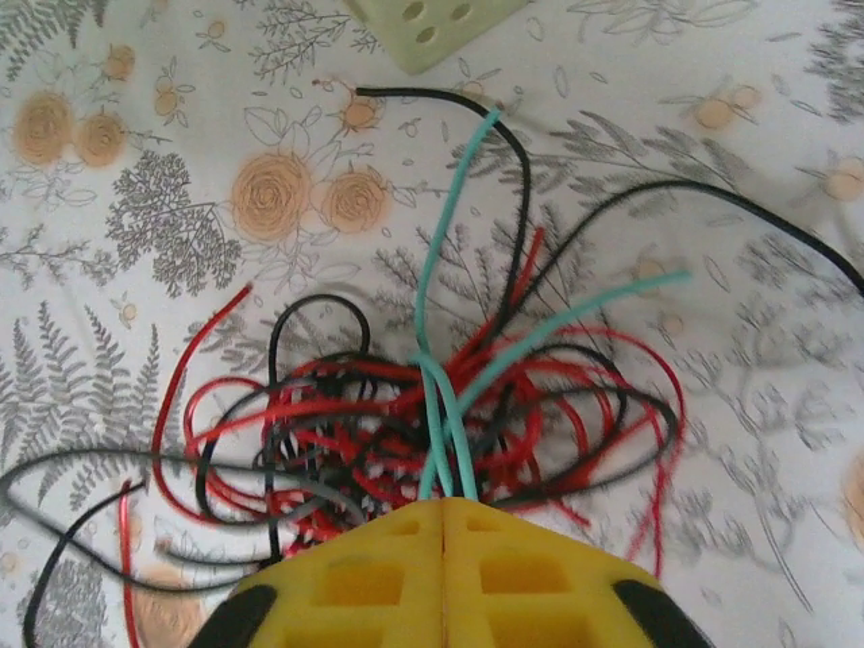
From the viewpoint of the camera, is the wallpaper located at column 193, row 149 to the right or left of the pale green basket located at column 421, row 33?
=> left
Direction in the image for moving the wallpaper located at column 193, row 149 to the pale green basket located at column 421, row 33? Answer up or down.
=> up
